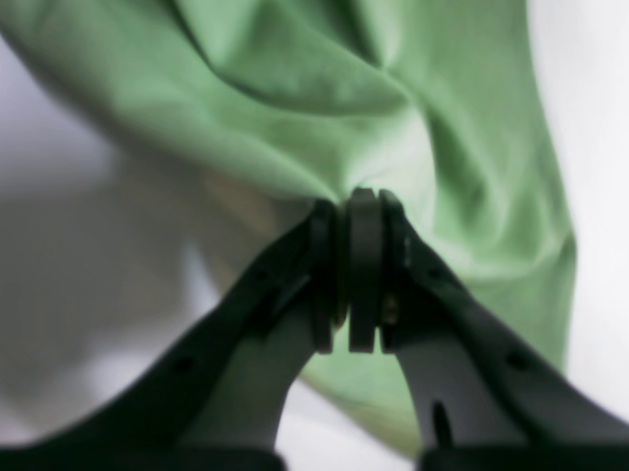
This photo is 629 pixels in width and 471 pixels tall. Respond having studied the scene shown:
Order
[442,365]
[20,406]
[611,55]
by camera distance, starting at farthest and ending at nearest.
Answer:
1. [611,55]
2. [20,406]
3. [442,365]

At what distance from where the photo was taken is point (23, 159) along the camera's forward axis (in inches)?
5.47

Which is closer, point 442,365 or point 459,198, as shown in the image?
point 442,365

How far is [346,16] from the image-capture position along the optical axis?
0.516ft

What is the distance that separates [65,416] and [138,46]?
0.408 feet

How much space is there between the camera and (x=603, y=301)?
8.04 inches

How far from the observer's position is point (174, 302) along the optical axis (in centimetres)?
14.5

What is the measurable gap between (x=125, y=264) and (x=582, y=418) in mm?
141

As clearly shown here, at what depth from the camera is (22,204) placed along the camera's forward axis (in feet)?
0.453

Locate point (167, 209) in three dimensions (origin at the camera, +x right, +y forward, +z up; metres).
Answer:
(-0.053, 0.146, 0.009)

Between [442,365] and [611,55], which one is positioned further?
[611,55]

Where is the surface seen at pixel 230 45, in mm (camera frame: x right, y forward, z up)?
(-29, 136, 66)

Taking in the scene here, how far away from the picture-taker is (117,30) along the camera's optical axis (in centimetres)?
12.9

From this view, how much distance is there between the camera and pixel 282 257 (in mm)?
93

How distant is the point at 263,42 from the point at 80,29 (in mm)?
57

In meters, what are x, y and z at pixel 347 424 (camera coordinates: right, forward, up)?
(0.014, 0.151, -0.075)

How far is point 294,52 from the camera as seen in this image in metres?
0.140

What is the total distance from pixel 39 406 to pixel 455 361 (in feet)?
0.449

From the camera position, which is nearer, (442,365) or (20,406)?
(442,365)

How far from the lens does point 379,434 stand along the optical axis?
0.501ft

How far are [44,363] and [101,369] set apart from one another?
17 mm

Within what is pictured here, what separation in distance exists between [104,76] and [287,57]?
5.9 cm

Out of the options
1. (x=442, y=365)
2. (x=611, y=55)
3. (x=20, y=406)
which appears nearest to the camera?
(x=442, y=365)
